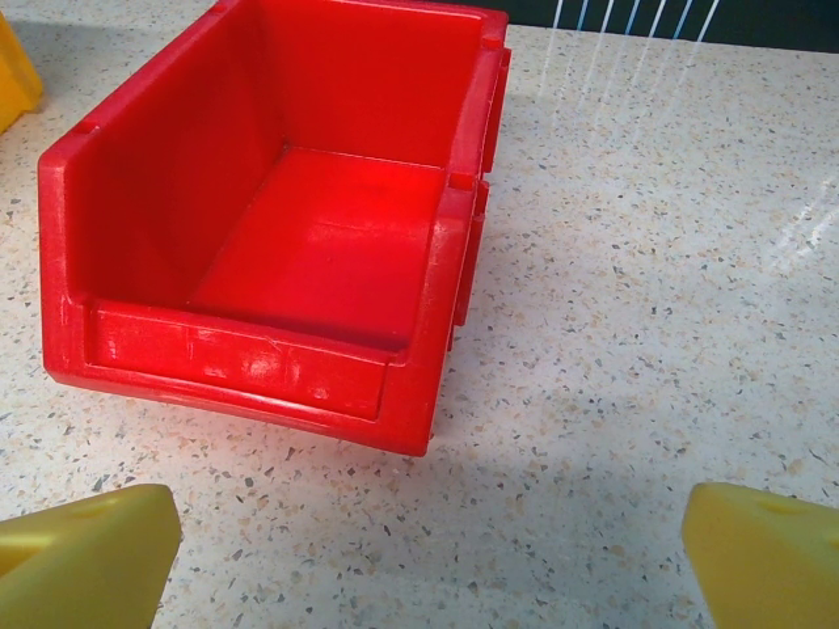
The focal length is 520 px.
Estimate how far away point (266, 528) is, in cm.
15.8
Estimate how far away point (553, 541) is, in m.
0.159
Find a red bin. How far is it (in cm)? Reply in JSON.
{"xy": [264, 212], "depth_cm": 24.2}
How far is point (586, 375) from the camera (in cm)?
19.8
